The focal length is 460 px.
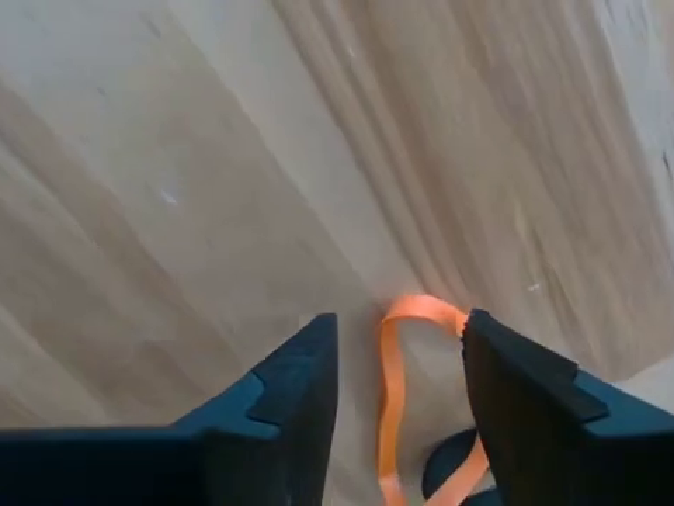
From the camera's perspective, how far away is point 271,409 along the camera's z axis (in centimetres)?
6.1

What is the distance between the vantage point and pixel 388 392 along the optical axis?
0.407 ft

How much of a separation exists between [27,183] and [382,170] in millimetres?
76

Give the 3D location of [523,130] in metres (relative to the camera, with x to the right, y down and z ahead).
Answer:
(0.044, -0.029, 0.104)

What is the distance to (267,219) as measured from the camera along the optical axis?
0.350 feet

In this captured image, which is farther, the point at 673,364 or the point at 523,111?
the point at 673,364

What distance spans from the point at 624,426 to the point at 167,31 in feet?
0.33

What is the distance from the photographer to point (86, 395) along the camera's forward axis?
0.392 ft

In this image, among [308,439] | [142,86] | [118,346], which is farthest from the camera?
[118,346]

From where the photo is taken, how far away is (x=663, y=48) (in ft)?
0.33

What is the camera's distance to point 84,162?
0.10 metres

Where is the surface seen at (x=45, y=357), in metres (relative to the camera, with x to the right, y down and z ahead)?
(-0.071, 0.025, 0.114)

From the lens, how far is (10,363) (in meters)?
0.11

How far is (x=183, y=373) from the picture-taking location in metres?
0.12

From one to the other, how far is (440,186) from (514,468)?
0.06 meters

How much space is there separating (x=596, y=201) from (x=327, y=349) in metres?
0.08

